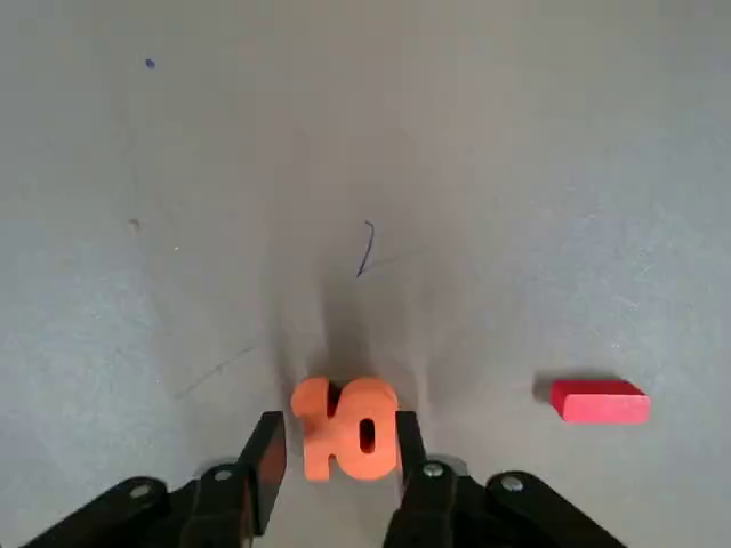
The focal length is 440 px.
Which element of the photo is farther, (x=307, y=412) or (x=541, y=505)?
(x=307, y=412)

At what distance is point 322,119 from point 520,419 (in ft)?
0.450

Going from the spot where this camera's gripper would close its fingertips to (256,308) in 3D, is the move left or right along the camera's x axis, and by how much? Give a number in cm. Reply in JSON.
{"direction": "left", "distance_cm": 3.4}

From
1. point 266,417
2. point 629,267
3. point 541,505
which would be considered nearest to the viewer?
point 541,505

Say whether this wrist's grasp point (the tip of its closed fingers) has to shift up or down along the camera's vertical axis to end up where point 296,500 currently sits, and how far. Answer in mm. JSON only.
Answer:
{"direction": "down", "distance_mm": 39}

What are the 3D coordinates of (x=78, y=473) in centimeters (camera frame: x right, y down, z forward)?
(-12.0, 8.2, 18.2)

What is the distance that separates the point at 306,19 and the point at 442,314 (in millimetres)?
114

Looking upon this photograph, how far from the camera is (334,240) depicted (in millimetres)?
163

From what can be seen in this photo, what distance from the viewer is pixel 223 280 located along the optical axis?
166 millimetres

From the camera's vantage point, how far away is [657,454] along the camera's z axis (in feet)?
0.582

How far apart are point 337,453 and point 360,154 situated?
0.107 meters

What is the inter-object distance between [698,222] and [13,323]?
26.1 centimetres

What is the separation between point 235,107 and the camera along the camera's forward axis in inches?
6.06

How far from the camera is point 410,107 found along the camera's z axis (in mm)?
153

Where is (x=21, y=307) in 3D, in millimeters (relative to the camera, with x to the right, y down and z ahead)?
(-133, 12, 169)

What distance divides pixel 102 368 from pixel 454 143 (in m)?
0.160

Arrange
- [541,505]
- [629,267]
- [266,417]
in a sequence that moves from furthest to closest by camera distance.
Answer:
[629,267] > [266,417] > [541,505]

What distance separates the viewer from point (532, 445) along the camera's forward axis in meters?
0.177

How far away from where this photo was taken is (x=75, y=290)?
168 millimetres

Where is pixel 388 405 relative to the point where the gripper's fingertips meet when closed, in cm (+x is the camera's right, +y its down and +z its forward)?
(1.6, -0.9, 0.1)

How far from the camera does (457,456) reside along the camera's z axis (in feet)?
0.585

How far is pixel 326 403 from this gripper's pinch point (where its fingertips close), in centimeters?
1.1

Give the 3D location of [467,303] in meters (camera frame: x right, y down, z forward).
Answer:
(0.038, 0.010, 0.167)

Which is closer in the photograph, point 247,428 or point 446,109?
point 446,109

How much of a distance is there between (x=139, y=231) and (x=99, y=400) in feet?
0.235

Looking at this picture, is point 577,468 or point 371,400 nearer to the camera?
point 371,400

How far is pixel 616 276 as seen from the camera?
0.164 metres
